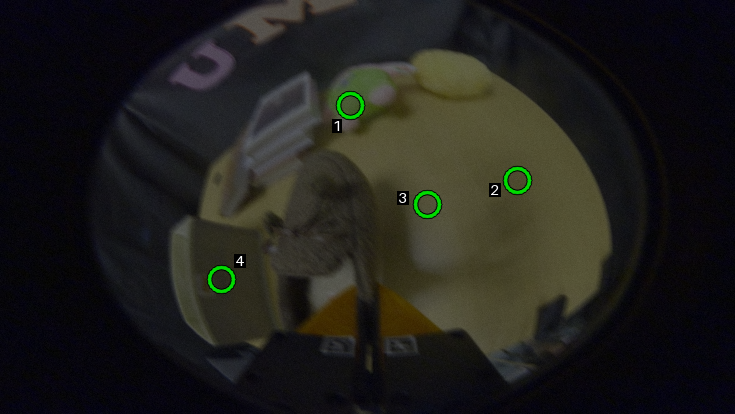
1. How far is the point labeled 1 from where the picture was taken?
About 11.1 inches.
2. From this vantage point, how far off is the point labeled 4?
About 8.7 inches.
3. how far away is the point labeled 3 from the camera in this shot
About 10.1 inches.
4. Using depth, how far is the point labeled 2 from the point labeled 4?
About 20.1 inches.
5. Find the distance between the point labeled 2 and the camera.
About 8.8 inches.
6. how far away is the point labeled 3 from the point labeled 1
About 9.4 inches.
